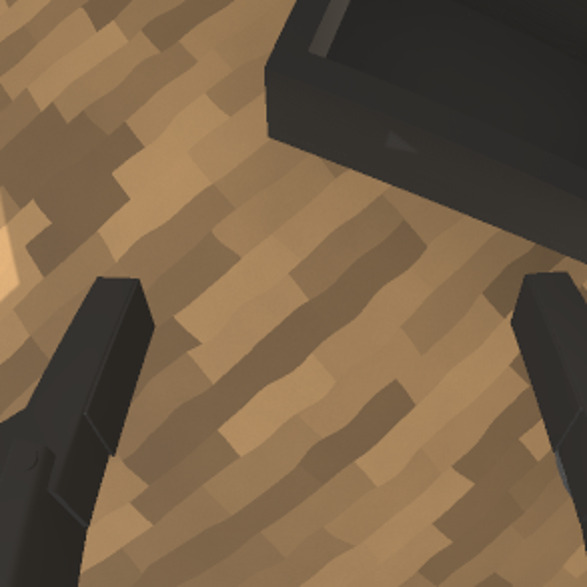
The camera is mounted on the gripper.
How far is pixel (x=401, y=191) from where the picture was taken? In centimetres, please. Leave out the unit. 14.7
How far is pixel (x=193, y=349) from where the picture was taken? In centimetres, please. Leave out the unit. 14.5
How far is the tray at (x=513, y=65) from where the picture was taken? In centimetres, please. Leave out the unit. 14.4
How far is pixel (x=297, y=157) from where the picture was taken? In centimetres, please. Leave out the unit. 14.6
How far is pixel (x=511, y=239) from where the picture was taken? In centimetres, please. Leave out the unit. 14.8
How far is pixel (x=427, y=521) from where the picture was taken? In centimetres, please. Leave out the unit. 14.8
